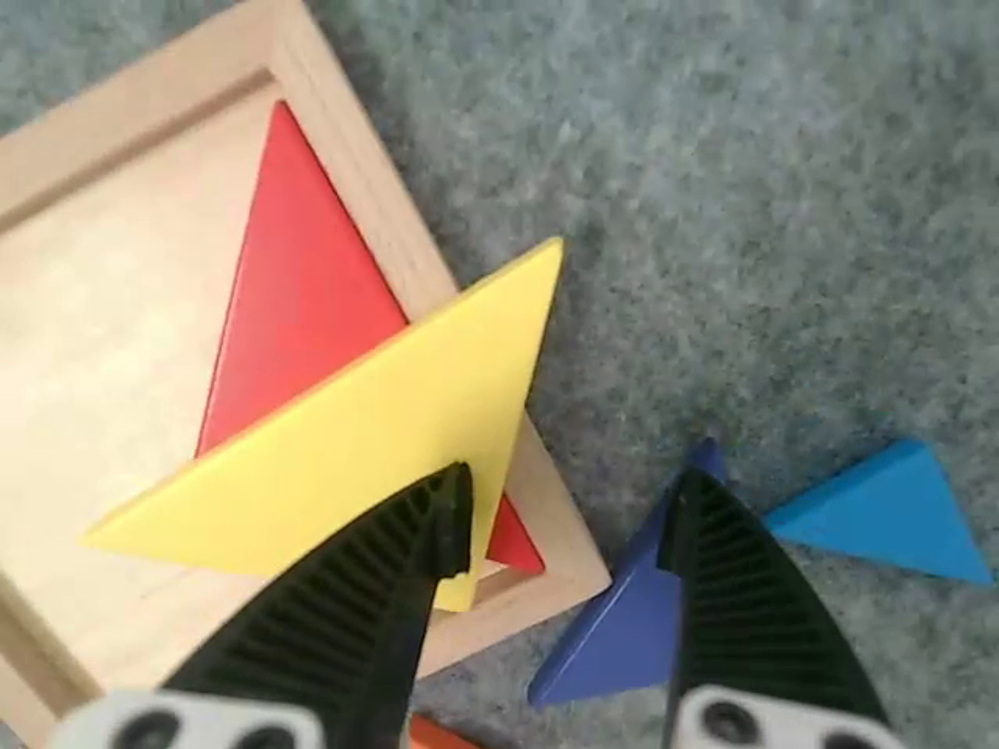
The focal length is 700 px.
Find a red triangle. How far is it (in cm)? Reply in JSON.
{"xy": [298, 298], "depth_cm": 12.1}
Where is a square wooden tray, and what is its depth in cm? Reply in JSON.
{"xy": [142, 106], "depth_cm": 11.3}
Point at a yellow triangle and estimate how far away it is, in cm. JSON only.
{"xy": [376, 423], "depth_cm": 12.3}
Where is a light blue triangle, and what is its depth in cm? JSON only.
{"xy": [874, 517], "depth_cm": 13.5}
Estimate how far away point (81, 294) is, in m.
0.125
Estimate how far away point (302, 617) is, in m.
0.089
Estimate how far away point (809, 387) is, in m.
0.137
